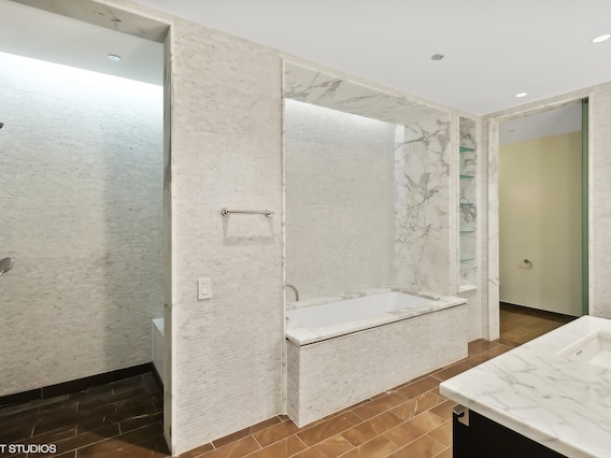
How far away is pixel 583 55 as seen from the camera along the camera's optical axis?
224 centimetres

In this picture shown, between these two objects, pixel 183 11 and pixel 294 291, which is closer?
pixel 183 11

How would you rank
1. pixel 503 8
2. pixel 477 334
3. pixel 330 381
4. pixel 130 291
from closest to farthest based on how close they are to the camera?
pixel 503 8, pixel 330 381, pixel 130 291, pixel 477 334

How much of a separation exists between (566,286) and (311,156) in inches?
154

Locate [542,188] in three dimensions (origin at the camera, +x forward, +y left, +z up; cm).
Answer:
(452, -331, 56)

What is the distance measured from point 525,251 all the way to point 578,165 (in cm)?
133

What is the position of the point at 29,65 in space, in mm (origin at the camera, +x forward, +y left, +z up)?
(2378, 1961, 1167)

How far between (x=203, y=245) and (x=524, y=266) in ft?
15.8

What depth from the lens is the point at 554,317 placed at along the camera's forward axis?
171 inches

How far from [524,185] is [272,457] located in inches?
191

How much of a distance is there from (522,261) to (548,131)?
1858 millimetres

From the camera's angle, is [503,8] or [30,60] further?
[30,60]

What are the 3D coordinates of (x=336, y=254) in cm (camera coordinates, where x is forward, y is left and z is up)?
(336, -32, -26)

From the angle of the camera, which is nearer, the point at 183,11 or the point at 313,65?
the point at 183,11

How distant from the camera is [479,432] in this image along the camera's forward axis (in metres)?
0.89

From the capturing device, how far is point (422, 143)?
347 centimetres

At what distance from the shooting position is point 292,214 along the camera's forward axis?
3.07 metres

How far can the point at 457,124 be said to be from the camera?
10.9 feet

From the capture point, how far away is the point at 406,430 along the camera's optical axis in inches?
80.1

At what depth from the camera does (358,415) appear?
2.20 meters

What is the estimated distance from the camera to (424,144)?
3448 mm

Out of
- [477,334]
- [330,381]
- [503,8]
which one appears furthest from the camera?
[477,334]

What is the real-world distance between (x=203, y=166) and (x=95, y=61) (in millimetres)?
1227
